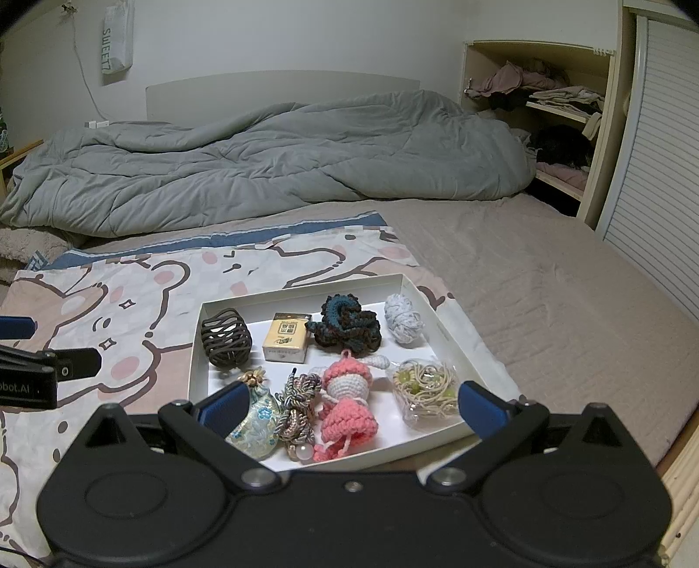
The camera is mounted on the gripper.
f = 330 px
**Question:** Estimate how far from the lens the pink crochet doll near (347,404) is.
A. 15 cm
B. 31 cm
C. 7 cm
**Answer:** B

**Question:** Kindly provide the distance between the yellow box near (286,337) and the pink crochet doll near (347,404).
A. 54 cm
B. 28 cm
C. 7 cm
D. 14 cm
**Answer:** D

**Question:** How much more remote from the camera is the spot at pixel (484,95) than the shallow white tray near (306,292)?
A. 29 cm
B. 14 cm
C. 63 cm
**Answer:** C

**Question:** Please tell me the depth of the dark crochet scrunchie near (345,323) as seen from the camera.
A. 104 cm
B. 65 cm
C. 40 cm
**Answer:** C

